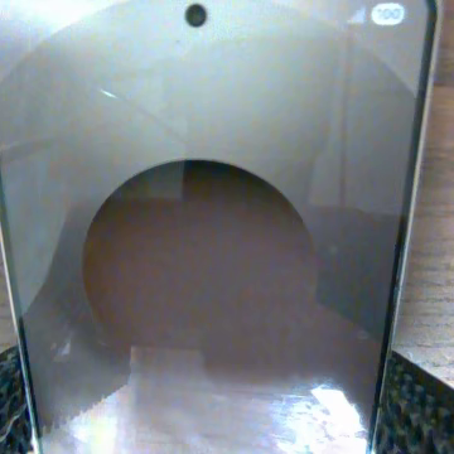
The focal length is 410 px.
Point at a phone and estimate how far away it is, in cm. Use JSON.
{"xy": [204, 125], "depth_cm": 7.7}
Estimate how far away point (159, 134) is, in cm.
7.8
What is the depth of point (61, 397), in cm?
9.7
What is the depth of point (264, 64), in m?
0.073
